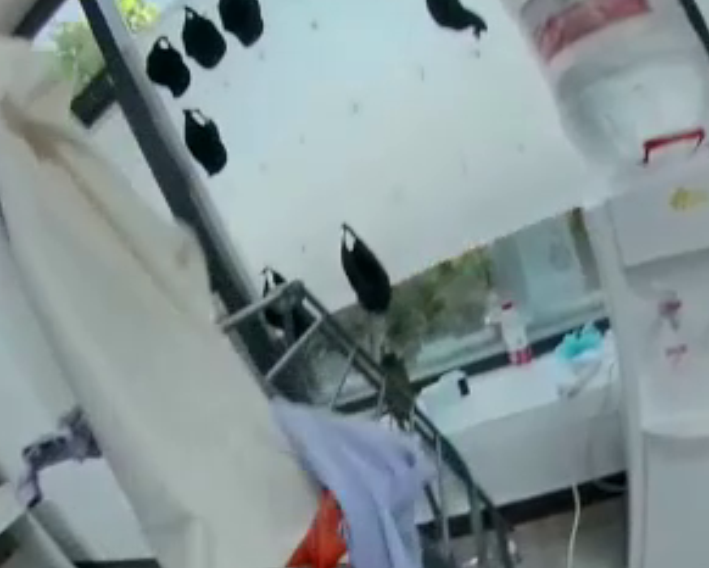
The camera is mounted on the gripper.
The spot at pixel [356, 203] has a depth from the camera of 121.9 centimetres.
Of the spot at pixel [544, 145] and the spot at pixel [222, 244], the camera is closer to the spot at pixel [544, 145].
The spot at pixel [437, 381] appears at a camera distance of 115.9 centimetres.
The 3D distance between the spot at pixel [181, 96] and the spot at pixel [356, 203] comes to 73.8 centimetres.
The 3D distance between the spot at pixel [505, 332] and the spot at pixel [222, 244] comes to 96.1 centimetres.
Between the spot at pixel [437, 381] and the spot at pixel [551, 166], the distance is 76.3 centimetres.
